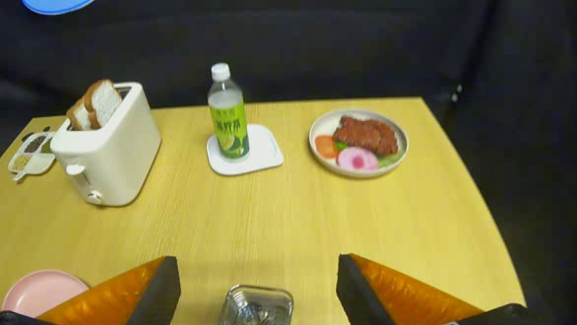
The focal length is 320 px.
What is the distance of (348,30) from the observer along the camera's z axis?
0.724 m

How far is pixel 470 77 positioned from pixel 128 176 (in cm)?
99.4

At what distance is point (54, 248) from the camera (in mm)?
460

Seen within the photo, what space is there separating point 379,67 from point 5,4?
3.519ft

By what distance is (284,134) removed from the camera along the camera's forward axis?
2.271ft

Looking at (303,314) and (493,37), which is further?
(493,37)

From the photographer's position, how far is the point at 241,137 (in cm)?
59.6

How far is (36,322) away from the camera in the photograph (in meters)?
0.062

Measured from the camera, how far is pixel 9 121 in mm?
814

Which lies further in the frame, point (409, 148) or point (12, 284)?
point (409, 148)

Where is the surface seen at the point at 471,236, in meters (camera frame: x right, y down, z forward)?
(0.294, 0.141, 0.447)

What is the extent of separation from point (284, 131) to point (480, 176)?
2.334 ft

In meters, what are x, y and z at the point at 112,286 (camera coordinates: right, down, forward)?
(-0.068, 0.059, 0.107)

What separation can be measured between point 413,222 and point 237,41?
599 millimetres

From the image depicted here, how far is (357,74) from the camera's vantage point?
2.718ft

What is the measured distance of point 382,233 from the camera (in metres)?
0.472

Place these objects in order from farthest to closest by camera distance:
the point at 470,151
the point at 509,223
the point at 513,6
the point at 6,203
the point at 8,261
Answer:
the point at 470,151 > the point at 509,223 > the point at 513,6 > the point at 6,203 > the point at 8,261

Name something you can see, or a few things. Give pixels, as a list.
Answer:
- wire cutlery holder [253,319]
